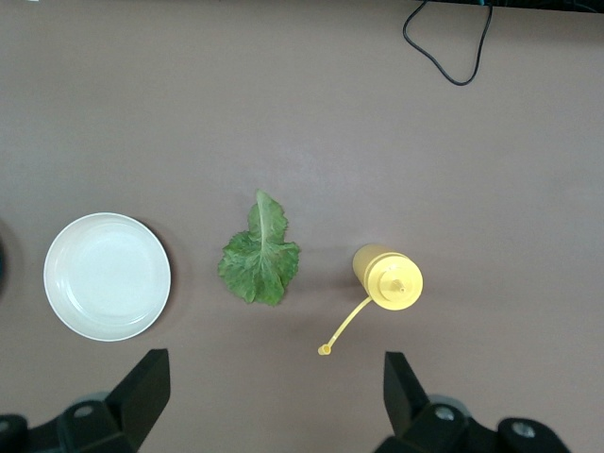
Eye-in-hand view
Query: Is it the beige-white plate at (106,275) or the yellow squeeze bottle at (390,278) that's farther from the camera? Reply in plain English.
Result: I think the beige-white plate.
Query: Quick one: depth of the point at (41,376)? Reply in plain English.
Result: That's 0.587 metres.
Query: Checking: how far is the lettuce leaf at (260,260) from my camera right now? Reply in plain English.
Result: Estimated at 0.556 metres.
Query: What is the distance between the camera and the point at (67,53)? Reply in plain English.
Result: It's about 0.572 metres away.
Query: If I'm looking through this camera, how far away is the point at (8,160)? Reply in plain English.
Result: I'd say 0.579 metres.
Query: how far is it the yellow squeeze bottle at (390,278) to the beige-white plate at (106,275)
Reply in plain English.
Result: Looks like 0.443 metres.
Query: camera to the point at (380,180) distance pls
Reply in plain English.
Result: Somewhere near 0.563 metres.
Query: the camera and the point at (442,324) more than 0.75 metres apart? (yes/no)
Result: No.
